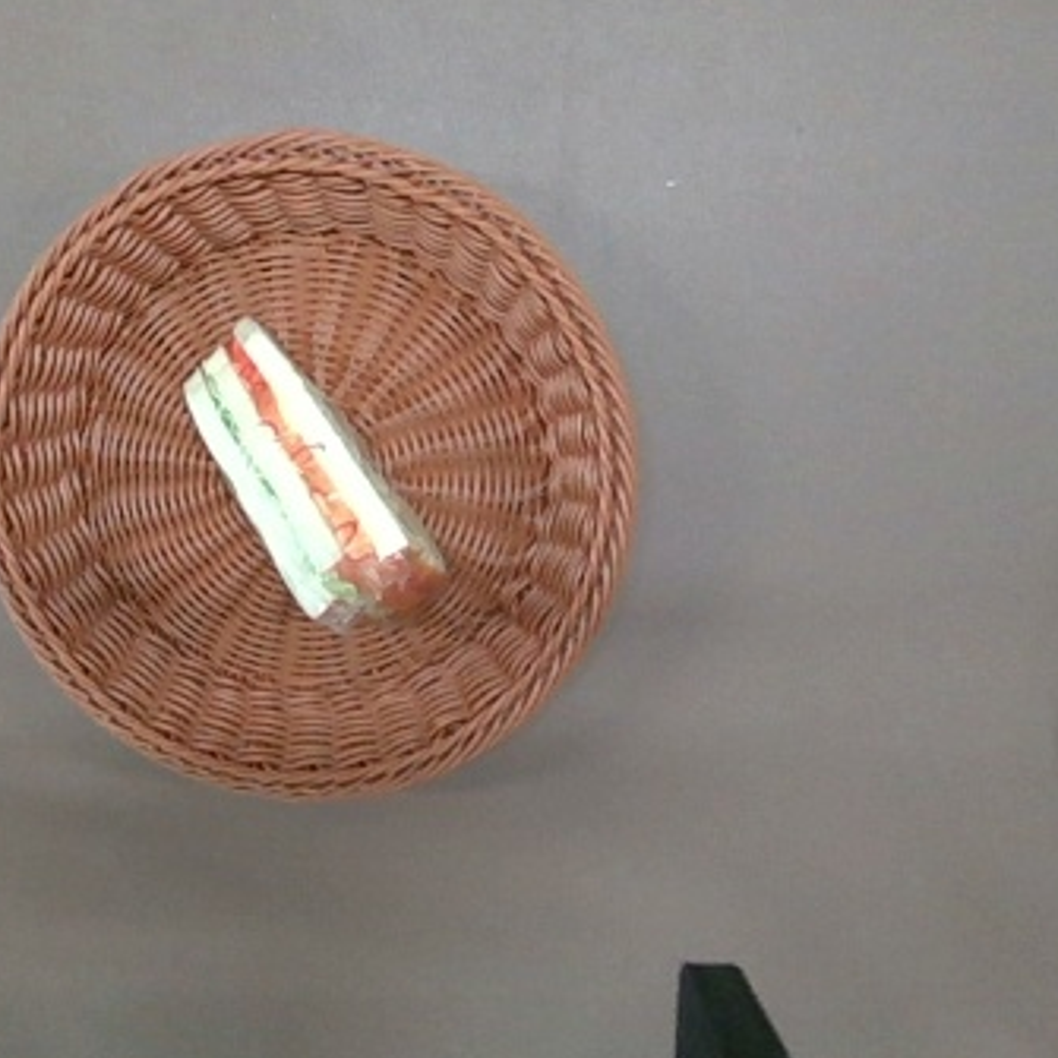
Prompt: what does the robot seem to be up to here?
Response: it looks like it's either picking up a wrapped sandwich or has just put it down.

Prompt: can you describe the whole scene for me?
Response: a round, reddish-brown woven basket sits on the left side of a plain grey surface, with a wrapped sandwich lying at an angle inside it. the right side is mostly empty, and a dark piece that's probably part of the gripper pokes in at the bottom edge.

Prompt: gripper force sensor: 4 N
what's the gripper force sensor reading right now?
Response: 4 newtons

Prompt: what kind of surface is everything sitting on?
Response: a plain grey surface

Prompt: Before I do anything, I need to know how wide the basket at (112, 655) is. Report lengths in cm. Round it.
Response: 29 centimeters

